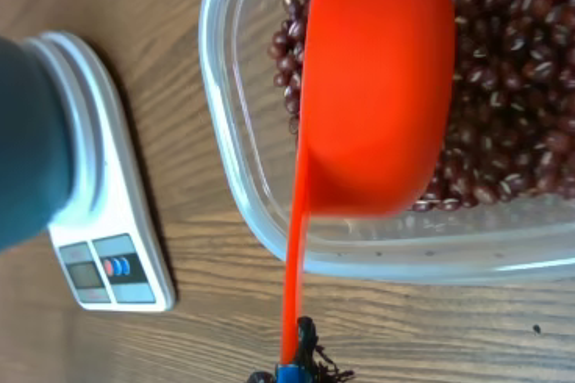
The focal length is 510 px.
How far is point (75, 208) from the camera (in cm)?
36.7
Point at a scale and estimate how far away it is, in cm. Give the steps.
Position in the image: (108, 249)
Opposite edges: (47, 32), (124, 309)
Size in pixels = √((124 - 47)² + (309 - 32)²) = 288 px
Actual size ≈ 21.3 cm
Distance from the camera = focal length · actual size / size in pixels = 510 · 21.3 / 288 = 37.7 cm
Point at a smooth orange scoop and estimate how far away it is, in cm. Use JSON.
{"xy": [364, 116], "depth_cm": 10.0}
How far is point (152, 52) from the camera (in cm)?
32.9
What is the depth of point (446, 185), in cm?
16.9
